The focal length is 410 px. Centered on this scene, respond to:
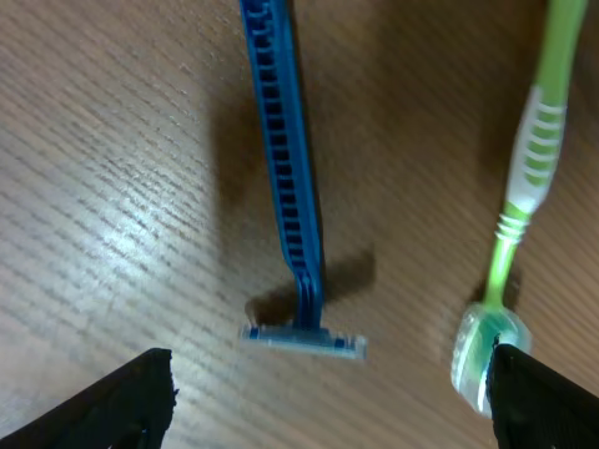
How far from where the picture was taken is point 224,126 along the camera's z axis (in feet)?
0.410

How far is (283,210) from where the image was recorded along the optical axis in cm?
12.6

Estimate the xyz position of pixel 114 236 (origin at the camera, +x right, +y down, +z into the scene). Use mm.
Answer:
(-59, 4, 133)

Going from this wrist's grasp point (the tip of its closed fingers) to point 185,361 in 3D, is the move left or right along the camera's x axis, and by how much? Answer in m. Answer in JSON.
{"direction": "left", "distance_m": 0.046}

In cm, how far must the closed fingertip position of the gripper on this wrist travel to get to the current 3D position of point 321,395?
7.1

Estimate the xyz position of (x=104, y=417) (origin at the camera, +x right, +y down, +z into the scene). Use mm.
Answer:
(-33, 33, 70)

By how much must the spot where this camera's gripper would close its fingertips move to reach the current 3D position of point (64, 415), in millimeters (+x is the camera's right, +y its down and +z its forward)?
(-41, -4, -30)

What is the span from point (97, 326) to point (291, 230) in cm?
7.6

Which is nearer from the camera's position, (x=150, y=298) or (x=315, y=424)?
(x=150, y=298)

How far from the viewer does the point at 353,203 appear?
0.443ft

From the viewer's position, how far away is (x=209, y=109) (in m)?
0.123

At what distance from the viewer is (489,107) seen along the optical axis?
0.128 meters

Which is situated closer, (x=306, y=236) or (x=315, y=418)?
(x=306, y=236)

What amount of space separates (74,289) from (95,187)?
1.43 inches

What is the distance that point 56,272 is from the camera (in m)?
0.135

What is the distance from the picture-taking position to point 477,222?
140 millimetres

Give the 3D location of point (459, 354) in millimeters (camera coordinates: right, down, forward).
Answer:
(60, 49, 147)

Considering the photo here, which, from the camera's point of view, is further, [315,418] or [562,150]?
[315,418]

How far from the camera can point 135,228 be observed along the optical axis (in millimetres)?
133

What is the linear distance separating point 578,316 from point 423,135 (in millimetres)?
101

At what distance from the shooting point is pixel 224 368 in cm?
15.1

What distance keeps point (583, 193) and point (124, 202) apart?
0.517 ft

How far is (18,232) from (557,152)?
17.1cm

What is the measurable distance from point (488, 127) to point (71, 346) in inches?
6.30

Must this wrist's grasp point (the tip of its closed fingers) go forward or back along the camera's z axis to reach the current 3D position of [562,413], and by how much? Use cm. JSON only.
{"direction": "back", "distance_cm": 3.1}
